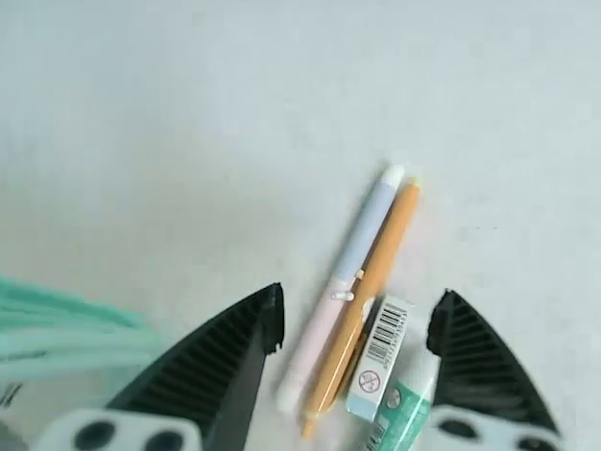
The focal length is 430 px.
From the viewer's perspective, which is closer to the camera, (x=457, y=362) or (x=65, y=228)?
(x=457, y=362)

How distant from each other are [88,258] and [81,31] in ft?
0.512

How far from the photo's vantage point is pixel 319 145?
0.256 m

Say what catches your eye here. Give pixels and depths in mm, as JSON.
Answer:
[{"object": "pale pen", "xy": [352, 256], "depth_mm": 237}, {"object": "eraser", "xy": [376, 356], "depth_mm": 216}, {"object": "glue stick", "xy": [400, 414], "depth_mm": 208}, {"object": "orange pen", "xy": [376, 274], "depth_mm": 229}]

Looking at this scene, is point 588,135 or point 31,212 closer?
point 588,135

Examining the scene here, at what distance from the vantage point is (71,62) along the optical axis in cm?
29.3

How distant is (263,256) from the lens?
24.8 centimetres

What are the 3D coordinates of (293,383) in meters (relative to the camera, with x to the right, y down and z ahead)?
(-0.004, 0.084, 0.229)

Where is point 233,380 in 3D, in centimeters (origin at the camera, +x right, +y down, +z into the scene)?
(-1.5, 3.4, 9.5)

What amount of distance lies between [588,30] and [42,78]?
0.343m

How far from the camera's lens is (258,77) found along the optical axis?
0.271m

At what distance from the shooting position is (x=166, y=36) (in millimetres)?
286

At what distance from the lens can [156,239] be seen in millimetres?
260

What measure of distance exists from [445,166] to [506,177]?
0.033 meters

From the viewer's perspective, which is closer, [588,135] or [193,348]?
[193,348]

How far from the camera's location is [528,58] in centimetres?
24.8

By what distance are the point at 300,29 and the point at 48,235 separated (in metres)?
0.202

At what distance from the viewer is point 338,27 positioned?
0.270 meters
